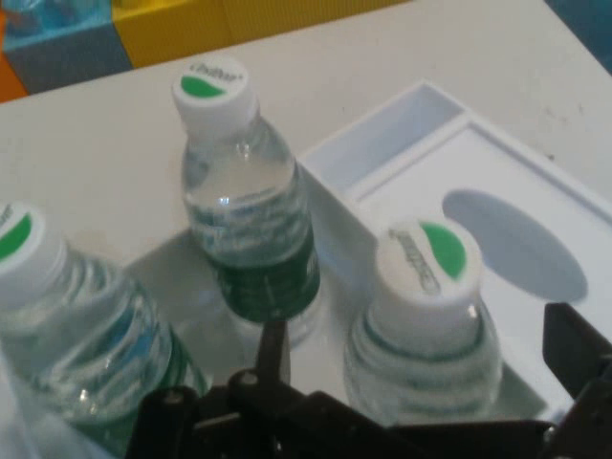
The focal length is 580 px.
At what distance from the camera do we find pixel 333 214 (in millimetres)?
355

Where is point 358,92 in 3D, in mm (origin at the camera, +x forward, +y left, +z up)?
(505, -45, 119)

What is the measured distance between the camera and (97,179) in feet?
1.585

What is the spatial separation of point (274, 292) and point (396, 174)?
4.29 inches

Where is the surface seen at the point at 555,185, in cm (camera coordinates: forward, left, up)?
(33.0, -14.0, 2.4)

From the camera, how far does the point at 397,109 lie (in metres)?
0.415

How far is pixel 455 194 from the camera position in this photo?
0.342 m

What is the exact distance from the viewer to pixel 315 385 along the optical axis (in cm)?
34.3

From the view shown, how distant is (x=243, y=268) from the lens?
0.292 meters

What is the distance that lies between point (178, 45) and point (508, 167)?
0.742m

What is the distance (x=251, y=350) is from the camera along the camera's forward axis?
1.176 ft

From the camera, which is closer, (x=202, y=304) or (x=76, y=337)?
(x=76, y=337)

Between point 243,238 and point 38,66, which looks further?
point 38,66

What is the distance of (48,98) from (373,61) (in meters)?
0.312

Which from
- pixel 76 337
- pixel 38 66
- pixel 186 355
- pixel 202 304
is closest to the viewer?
pixel 76 337

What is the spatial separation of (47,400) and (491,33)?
18.65 inches

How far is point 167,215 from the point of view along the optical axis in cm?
44.9

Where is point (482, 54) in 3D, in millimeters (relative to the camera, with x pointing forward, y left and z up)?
(516, -155, 155)

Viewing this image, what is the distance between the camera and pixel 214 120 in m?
0.234

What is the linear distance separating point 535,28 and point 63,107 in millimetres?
442

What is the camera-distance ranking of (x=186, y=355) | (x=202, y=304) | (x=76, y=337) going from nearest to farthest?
(x=76, y=337) → (x=186, y=355) → (x=202, y=304)

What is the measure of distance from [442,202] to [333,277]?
0.299ft
